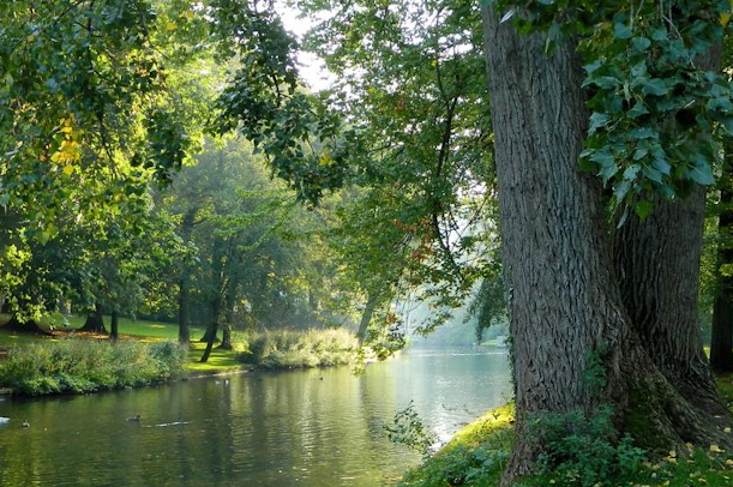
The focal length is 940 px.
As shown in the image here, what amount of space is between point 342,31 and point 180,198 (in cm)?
2939

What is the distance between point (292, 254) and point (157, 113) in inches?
1298

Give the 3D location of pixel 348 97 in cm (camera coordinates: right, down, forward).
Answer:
(-31, -258, 1651)

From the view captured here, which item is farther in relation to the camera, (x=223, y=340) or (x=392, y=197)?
(x=223, y=340)

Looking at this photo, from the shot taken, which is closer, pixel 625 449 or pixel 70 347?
pixel 625 449

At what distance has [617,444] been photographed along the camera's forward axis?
8.00 metres

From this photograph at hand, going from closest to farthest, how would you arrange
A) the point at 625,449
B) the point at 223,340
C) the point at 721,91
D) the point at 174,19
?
the point at 721,91 → the point at 625,449 → the point at 174,19 → the point at 223,340

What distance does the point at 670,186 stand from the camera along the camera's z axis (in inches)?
188

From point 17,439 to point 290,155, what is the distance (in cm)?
1155

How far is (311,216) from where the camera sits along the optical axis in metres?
35.5

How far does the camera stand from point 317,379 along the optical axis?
38213mm

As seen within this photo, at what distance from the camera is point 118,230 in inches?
461

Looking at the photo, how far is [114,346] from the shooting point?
111ft

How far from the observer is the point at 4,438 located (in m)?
19.4

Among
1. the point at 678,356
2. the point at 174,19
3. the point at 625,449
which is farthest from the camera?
the point at 174,19

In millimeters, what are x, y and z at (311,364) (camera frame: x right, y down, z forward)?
(-2664, 5854, 46153)

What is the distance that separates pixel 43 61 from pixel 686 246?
6.44 m

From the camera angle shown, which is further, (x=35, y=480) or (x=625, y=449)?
(x=35, y=480)

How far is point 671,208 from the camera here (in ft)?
30.2

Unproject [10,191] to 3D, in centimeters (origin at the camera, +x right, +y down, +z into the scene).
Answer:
(-335, -50, 898)

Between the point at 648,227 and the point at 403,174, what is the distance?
5.45 m

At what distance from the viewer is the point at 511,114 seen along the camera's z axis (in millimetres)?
8244

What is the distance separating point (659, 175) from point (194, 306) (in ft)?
194
